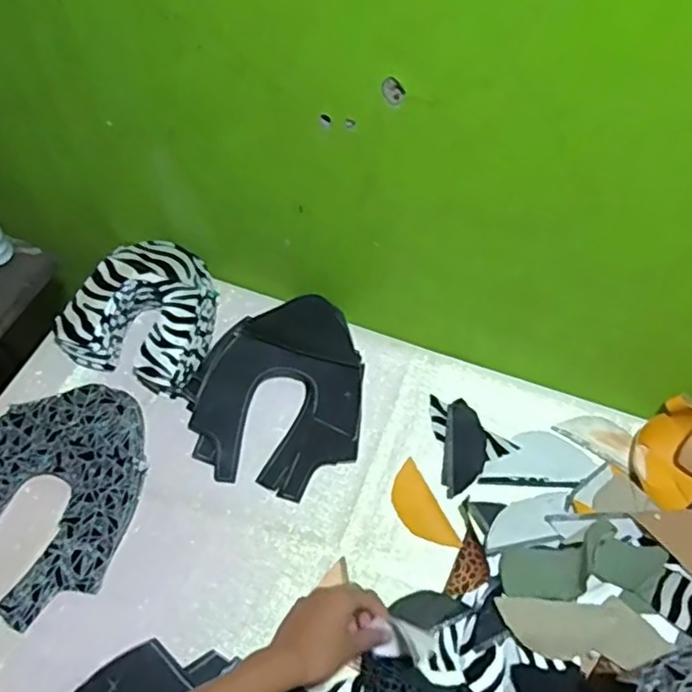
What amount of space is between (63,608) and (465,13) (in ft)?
2.053

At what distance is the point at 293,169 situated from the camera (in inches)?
25.77

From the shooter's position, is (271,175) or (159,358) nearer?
(271,175)

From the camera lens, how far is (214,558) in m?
0.667

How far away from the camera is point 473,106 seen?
1.716ft

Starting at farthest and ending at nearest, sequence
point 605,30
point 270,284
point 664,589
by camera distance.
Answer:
point 270,284 → point 664,589 → point 605,30

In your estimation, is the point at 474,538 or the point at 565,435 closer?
the point at 474,538

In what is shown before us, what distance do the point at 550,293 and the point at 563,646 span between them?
327 millimetres

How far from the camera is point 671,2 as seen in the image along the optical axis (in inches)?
16.12

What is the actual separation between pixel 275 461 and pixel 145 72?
41.7 cm

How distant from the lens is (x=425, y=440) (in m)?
0.741

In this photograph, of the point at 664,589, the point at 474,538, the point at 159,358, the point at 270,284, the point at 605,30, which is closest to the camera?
the point at 605,30

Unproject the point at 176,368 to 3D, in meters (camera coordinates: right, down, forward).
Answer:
(-0.190, 0.025, 0.741)

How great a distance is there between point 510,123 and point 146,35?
34.4 centimetres

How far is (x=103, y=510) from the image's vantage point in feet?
2.189

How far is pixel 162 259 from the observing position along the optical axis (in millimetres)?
784

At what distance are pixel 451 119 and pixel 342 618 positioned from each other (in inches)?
16.81

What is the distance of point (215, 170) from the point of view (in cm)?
71.9

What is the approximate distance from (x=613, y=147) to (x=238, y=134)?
1.149 feet

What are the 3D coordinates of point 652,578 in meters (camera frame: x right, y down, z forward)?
(0.286, 0.216, 0.617)

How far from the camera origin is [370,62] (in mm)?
532

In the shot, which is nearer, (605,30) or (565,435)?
(605,30)

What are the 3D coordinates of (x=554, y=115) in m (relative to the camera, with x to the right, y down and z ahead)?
(0.157, -0.174, 0.498)
